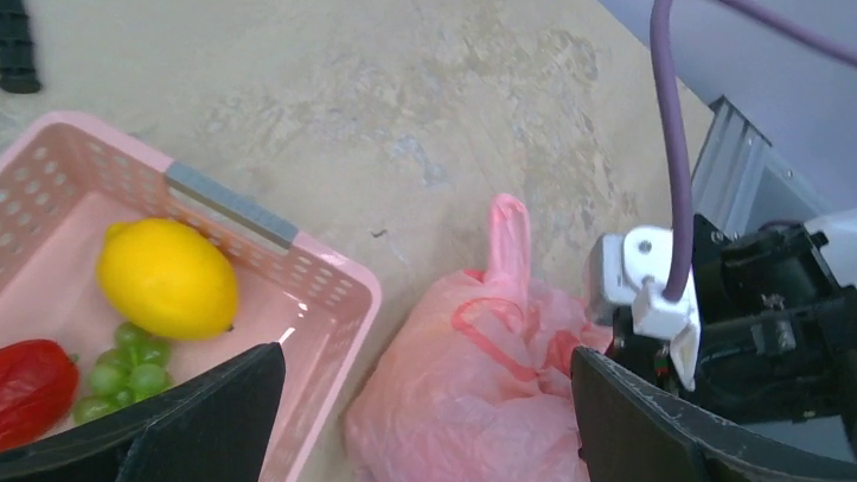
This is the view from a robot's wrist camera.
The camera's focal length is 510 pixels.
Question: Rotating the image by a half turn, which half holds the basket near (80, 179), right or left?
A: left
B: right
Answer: B

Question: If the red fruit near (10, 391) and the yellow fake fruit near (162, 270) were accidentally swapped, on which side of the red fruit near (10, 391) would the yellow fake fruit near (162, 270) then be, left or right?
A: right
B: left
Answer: B

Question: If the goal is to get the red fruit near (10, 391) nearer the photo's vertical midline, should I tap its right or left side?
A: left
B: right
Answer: A

